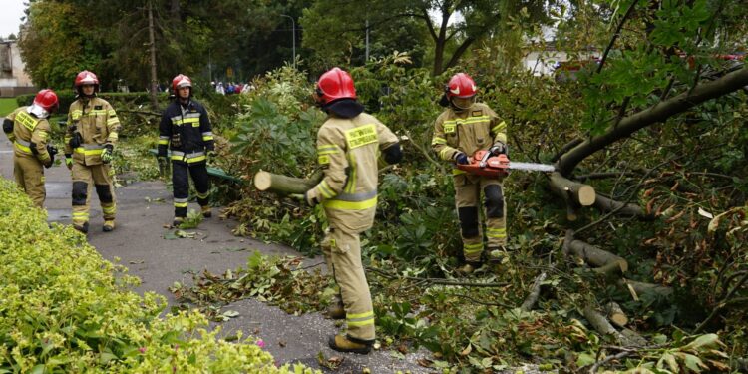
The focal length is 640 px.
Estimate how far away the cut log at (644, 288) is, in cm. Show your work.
Edge pixels: (621, 282), (673, 290)
Actual size ~ 36.2 cm
Apparent size = sqrt((673 - 621)**2 + (290 - 282)**2) = 53 px
Distance = focal length * actual size / apparent size = 640 * 36.2 / 53 = 437.1 cm
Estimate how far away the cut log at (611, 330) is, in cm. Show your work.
Edge pixels: (583, 311), (641, 346)
Actual size ~ 41.9 cm
Apparent size = sqrt((641 - 583)**2 + (346 - 311)**2) = 68 px
Distance = focal length * actual size / apparent size = 640 * 41.9 / 68 = 394.4 cm
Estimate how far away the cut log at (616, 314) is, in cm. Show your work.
Edge pixels: (607, 303), (625, 326)
Actual size ~ 18.1 cm
Apparent size = sqrt((625 - 607)**2 + (326 - 303)**2) = 29 px
Distance = focal length * actual size / apparent size = 640 * 18.1 / 29 = 399.4 cm
